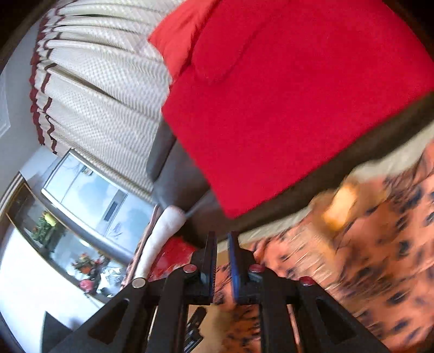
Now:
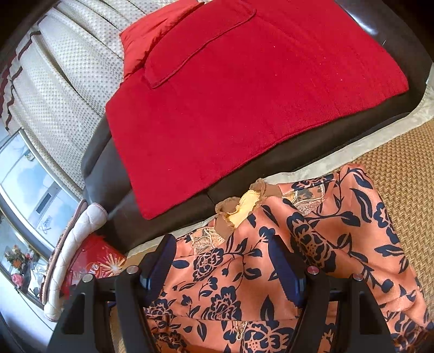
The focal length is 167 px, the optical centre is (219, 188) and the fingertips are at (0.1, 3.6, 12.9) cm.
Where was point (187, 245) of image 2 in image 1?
[281, 244]
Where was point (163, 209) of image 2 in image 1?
[249, 207]
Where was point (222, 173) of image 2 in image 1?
[310, 168]
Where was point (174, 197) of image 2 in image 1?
[260, 194]
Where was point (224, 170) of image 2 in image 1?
[312, 165]
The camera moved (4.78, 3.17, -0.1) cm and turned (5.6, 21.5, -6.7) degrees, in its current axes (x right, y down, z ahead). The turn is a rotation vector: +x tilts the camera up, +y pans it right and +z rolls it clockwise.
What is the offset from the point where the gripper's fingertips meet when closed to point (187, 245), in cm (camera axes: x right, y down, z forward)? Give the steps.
Match in image 1: (281, 244)
Lens distortion: too large to triangulate
Estimated depth ≈ 31.6 cm
Right of the camera ≈ -6.4 cm
Down from the camera ≈ 11.4 cm
Offset = (right, down, depth) - fingertips = (-6.4, 11.4, 31.6) - (0.1, 3.6, 12.9) = (-6.5, 7.8, 18.7) cm
Is that point where the fingertips would close? no
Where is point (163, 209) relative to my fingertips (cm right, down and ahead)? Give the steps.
Match in image 1: (249, 207)
Lens distortion: too large to triangulate
Estimated depth ≈ 36.4 cm
Right of the camera ≈ -12.9 cm
Down from the camera ≈ 4.8 cm
Offset = (right, down, depth) - fingertips = (-12.9, 4.8, 36.4) - (0.1, 3.6, 12.9) = (-13.0, 1.2, 23.5) cm
Is that point where the fingertips would close? no
